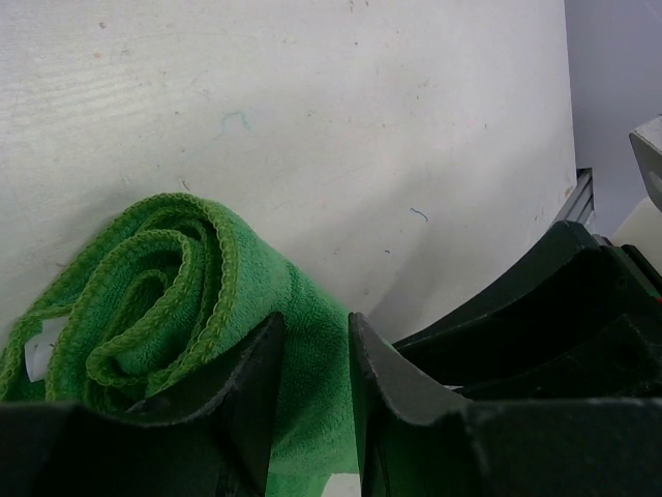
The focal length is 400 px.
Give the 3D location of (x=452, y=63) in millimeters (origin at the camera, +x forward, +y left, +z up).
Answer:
(306, -88, 144)

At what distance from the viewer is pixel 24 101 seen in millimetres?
117

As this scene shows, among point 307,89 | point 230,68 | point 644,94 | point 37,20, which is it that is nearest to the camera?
point 37,20

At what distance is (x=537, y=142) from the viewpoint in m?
0.464

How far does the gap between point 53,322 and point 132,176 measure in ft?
0.175

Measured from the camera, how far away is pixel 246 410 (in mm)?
83

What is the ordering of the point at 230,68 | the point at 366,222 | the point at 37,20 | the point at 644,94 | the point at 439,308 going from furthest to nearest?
the point at 644,94 > the point at 439,308 > the point at 366,222 > the point at 230,68 > the point at 37,20

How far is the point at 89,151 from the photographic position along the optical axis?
0.130 meters

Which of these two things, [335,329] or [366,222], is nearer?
[335,329]

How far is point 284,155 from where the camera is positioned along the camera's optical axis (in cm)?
19.0

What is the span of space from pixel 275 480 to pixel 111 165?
0.474 feet

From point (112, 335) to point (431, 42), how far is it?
0.273 m

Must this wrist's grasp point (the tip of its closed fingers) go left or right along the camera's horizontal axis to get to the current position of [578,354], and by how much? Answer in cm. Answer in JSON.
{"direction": "right", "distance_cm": 9.4}

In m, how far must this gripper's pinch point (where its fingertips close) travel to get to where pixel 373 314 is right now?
0.103

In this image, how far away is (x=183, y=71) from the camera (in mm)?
152

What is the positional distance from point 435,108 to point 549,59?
0.299 m

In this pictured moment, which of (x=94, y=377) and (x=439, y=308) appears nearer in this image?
(x=94, y=377)

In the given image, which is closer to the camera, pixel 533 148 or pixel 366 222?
pixel 366 222

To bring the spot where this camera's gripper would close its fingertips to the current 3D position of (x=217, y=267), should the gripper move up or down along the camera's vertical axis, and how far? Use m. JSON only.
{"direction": "up", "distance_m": 0.020}

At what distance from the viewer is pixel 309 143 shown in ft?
0.661

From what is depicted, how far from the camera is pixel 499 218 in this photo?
15.18 inches

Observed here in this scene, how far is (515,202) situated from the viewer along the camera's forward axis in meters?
0.418

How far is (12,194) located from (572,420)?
144 mm

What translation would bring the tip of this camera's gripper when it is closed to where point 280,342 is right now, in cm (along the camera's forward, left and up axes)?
(-1.2, 1.1, -0.6)

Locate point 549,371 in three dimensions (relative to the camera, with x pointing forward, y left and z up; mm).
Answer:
(148, -79, -44)

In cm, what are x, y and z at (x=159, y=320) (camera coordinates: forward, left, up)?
(10.9, 4.8, -1.9)

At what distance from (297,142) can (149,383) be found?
128mm
